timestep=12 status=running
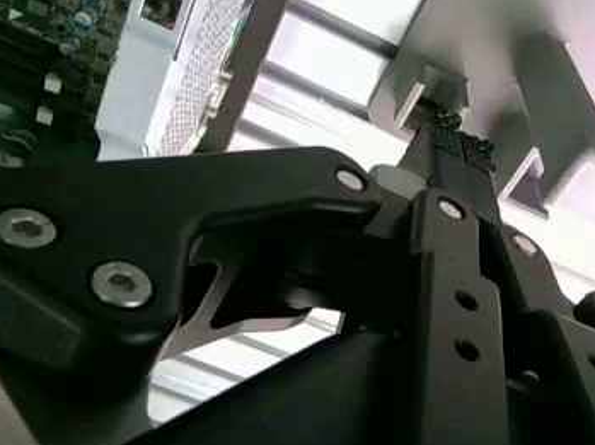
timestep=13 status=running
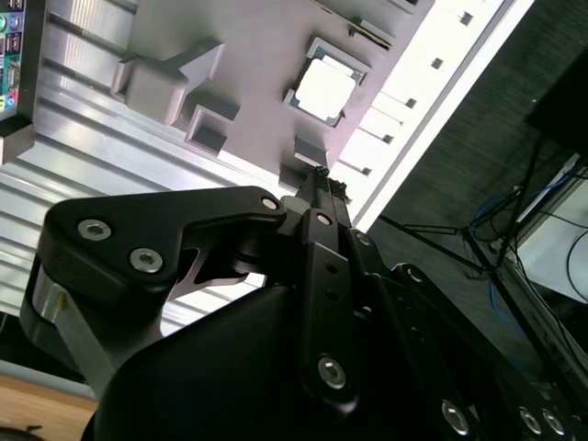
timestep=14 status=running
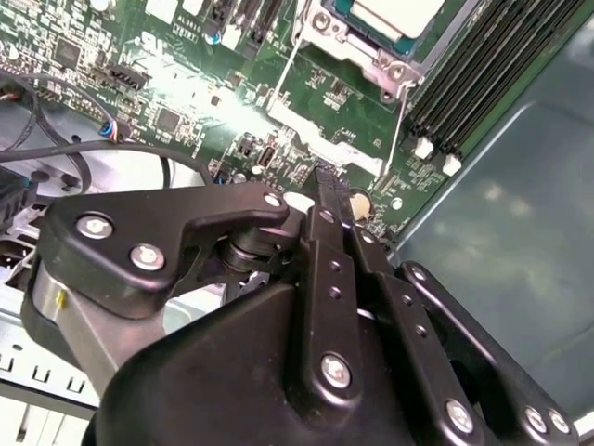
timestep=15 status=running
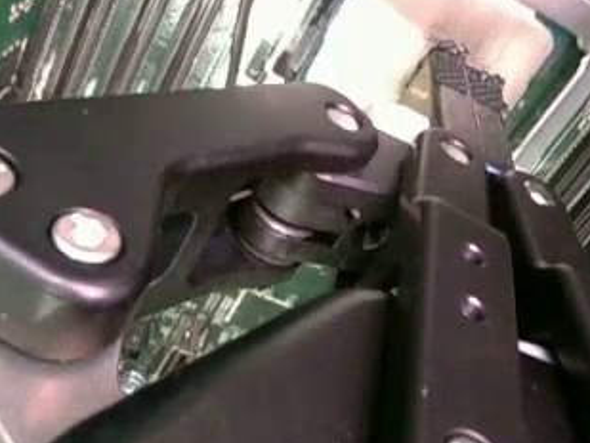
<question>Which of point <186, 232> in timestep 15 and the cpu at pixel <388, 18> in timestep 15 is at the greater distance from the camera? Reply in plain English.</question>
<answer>Comparing point <186, 232> in timestep 15 with the cpu at pixel <388, 18> in timestep 15, the object at greater depth is the cpu at pixel <388, 18> in timestep 15.</answer>
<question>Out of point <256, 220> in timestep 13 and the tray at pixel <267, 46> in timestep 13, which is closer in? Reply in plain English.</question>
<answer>Depth-wise, of point <256, 220> in timestep 13 and the tray at pixel <267, 46> in timestep 13, the nearer is point <256, 220> in timestep 13.</answer>
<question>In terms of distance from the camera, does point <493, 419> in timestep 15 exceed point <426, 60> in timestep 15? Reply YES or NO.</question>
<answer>NO</answer>
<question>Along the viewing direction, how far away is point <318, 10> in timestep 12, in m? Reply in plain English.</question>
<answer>Point <318, 10> in timestep 12 sits 0.359 m from the camera.</answer>
